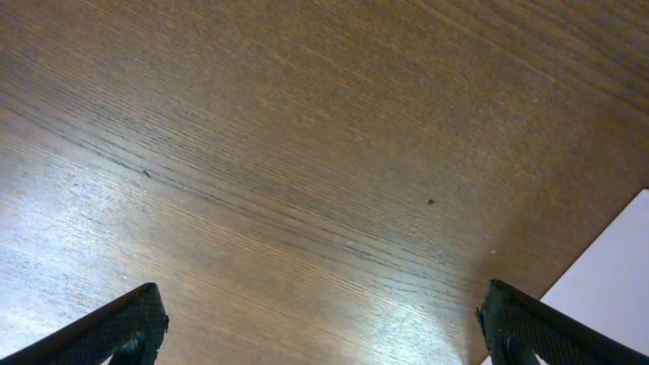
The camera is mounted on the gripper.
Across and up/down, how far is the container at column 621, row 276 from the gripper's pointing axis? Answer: right: 0.21 metres and down: 0.09 metres
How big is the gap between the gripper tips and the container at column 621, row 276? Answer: 0.25 metres
